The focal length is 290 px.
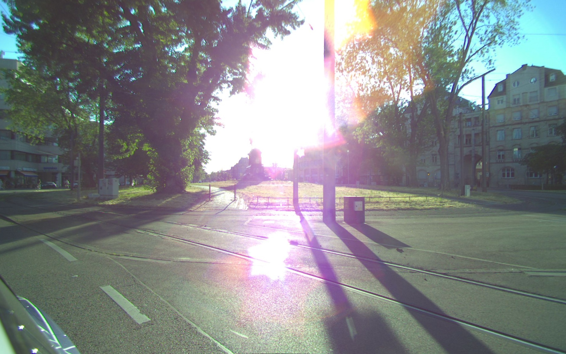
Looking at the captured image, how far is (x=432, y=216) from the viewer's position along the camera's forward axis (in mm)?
12325

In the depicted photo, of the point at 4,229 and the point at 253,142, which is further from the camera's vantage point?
the point at 253,142

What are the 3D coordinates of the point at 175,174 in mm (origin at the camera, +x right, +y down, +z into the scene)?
(-7034, -73, 19990)

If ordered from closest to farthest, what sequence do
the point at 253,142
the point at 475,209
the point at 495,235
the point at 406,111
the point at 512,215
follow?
the point at 495,235
the point at 512,215
the point at 475,209
the point at 406,111
the point at 253,142

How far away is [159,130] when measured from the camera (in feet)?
63.4

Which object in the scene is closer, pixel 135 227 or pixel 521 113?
pixel 135 227

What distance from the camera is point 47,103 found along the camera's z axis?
40.1 metres

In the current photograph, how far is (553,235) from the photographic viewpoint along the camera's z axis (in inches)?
295

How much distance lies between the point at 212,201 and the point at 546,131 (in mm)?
71743

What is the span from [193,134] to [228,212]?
8.19m

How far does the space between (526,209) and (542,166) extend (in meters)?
33.7

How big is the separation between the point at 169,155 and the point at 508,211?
2002 centimetres

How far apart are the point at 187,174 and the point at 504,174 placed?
3036 inches

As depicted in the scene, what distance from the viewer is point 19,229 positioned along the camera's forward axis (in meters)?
9.23

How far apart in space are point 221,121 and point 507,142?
227 feet

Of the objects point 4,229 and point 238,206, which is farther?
point 238,206

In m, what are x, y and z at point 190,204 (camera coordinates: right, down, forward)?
(-4.92, 1.57, 16.50)

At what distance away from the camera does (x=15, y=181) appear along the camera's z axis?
5881 centimetres

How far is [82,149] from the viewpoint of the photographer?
137 ft

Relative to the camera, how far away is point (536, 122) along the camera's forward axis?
6023 cm

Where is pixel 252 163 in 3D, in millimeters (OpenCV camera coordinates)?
(-4806, -2229, 54719)

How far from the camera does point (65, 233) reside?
8374 millimetres

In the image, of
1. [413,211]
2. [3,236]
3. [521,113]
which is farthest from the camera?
[521,113]
